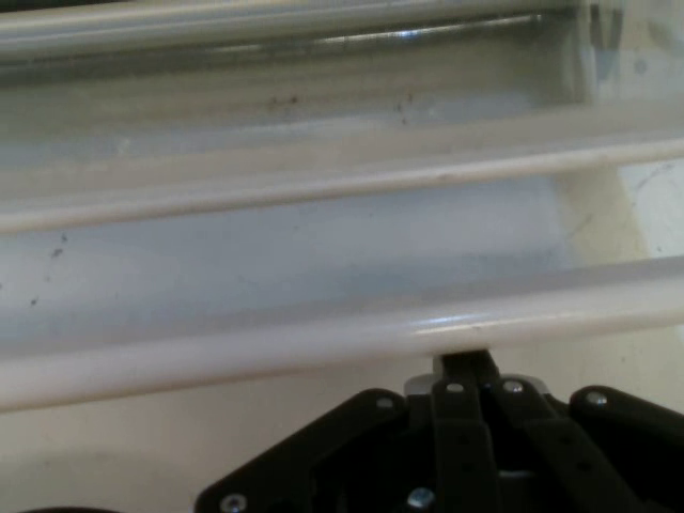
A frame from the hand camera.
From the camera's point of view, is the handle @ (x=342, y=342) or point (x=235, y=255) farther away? Point (x=235, y=255).
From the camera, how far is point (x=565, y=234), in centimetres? 33.2 centimetres.
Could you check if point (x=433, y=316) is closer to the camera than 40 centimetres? Yes.
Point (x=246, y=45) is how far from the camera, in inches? 15.5 inches.
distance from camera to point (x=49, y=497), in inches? 10.5 inches.
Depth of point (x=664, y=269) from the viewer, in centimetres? 19.0 centimetres.
